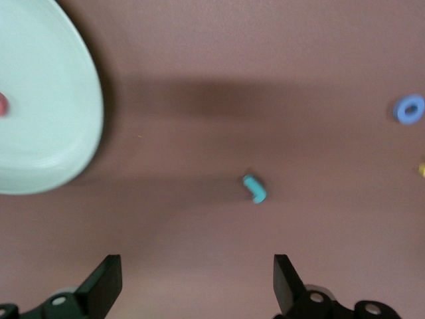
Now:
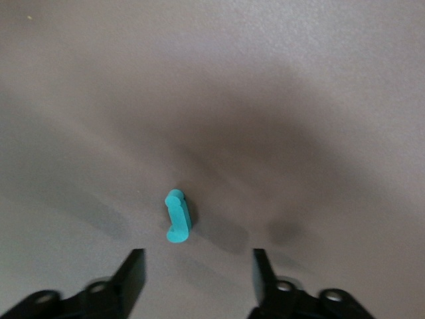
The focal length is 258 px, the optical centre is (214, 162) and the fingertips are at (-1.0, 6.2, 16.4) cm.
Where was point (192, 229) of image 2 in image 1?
[265, 190]
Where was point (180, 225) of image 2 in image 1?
[258, 192]
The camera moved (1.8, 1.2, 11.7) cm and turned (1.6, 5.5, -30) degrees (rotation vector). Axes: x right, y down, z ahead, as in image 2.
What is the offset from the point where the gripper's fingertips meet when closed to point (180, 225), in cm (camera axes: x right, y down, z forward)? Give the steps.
Same point in image 1: (258, 192)
Lens distortion: small
Without the rotation = (258, 192) rotated by (-1.6, -5.5, 30) degrees = (212, 210)
Shift in x = 212 - 180 = 32 px
Pixels from centre = 212 - 214 = -2 px
Depth = (focal length × move right - pixels from centre × move ahead) / shift = (258 × 1.8 - (-2) × 11.7) / 32 = (464.4 - (-23.4)) / 32 = 487.8 / 32 = 15.2 cm
Right of the camera = (x - centre x) × depth / focal length = (180 - 214) × 15.2 / 258 = -2.0 cm
Down from the camera = (y - centre y) × depth / focal length = (225 - 162) × 15.2 / 258 = 3.7 cm
Offset = (right, down, depth) - fingertips = (-2.0, 3.7, 15.2) - (-1.0, 6.2, 16.4) = (-1.0, -2.5, -1.2) cm
Between the fingers? no
